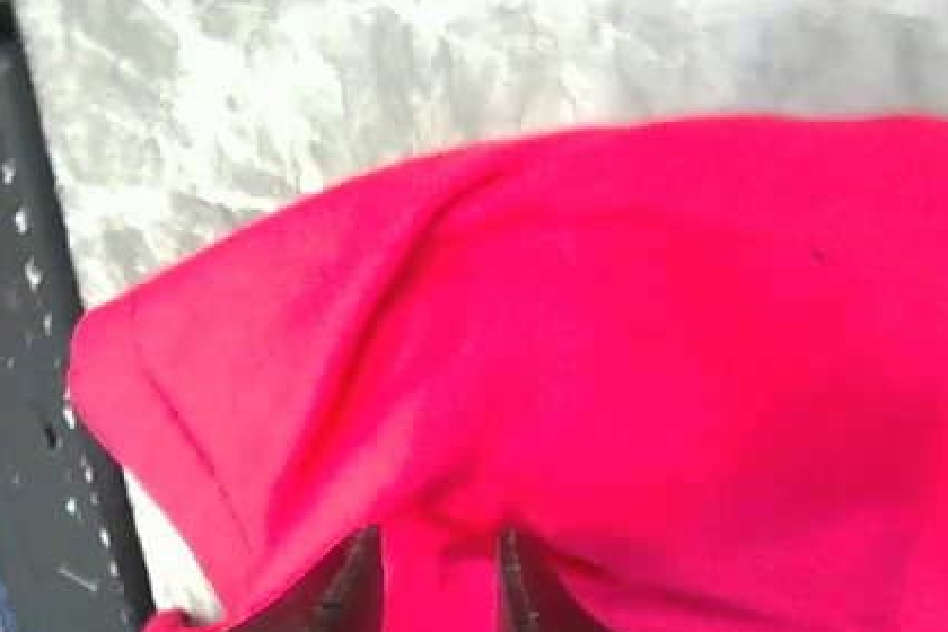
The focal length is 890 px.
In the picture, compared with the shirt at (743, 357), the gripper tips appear lower.
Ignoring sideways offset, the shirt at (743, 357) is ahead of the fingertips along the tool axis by 13 mm.
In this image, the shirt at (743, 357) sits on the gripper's right.
